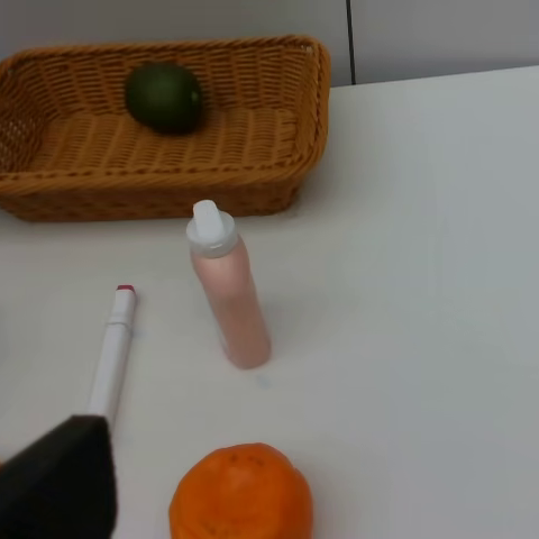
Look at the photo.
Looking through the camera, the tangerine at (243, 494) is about 33.8 cm away.
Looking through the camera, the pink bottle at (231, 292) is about 37.8 cm away.
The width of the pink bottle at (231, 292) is 2.8 cm.
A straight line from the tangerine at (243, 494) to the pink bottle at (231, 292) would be 10.8 cm long.
